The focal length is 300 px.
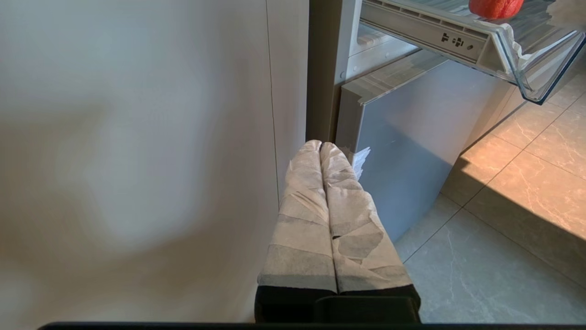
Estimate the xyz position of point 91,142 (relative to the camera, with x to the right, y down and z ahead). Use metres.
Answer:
(-0.185, -0.025, 0.269)

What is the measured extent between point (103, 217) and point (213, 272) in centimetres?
26.1

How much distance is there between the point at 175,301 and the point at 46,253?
0.252 m

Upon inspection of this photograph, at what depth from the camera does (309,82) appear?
1.545 feet

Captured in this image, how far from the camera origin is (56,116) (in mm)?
240

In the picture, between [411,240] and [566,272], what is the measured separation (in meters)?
0.539

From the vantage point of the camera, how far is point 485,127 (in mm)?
1395

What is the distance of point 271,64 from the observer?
36.9cm

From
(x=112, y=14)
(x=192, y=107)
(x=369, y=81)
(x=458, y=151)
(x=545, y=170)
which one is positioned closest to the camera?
(x=112, y=14)

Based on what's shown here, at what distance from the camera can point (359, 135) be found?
456mm

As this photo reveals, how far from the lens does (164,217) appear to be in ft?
1.247

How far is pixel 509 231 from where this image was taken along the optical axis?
116.8cm

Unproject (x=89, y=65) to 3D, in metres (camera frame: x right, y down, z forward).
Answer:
(-0.164, -0.084, 0.236)

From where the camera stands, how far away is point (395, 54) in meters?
0.497

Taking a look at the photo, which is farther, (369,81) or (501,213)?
(501,213)

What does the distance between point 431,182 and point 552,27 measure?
1.812ft

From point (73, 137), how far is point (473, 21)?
435mm

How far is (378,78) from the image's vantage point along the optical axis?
0.465 metres

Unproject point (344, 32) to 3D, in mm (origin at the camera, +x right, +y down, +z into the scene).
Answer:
(70, -187, 403)

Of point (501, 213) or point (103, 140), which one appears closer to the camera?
point (103, 140)

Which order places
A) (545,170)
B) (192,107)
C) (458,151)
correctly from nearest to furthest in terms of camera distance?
(192,107) → (458,151) → (545,170)

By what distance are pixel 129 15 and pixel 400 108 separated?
15.85 inches

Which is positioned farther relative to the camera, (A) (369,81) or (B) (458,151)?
(B) (458,151)
